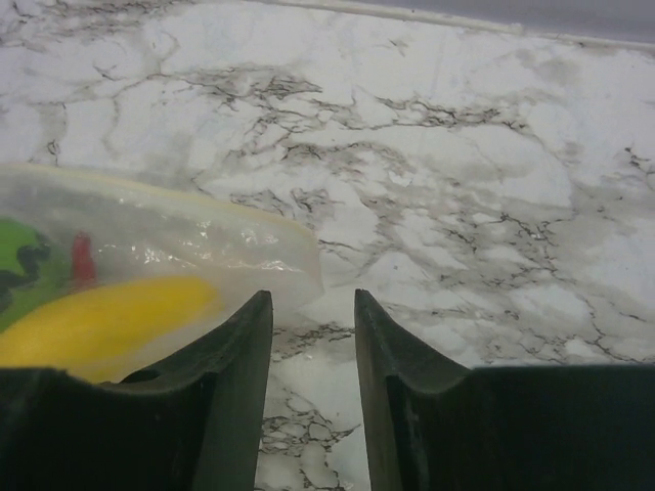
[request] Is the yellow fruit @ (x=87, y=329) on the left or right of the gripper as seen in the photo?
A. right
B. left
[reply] B.
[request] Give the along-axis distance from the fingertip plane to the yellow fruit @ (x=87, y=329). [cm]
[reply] 0.9 centimeters
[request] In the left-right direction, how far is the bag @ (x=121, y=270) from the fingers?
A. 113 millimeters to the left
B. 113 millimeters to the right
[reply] A.
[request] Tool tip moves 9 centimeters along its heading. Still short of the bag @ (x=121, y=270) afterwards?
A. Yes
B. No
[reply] B.
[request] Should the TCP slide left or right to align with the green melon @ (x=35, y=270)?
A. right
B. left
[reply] B.
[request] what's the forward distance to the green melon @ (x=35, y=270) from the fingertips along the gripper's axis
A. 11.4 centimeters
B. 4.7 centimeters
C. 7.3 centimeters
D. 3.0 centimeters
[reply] B.
